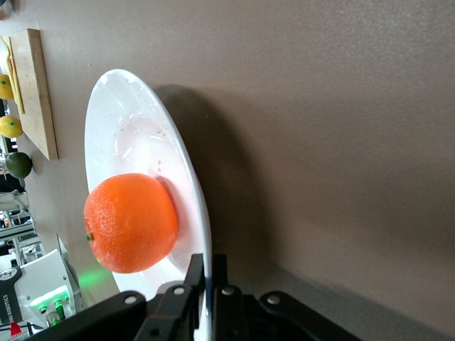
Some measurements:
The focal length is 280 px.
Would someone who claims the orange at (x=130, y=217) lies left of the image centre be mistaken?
No.
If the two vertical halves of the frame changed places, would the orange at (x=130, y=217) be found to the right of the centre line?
Yes.
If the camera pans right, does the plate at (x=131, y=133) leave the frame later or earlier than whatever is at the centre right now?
Earlier.
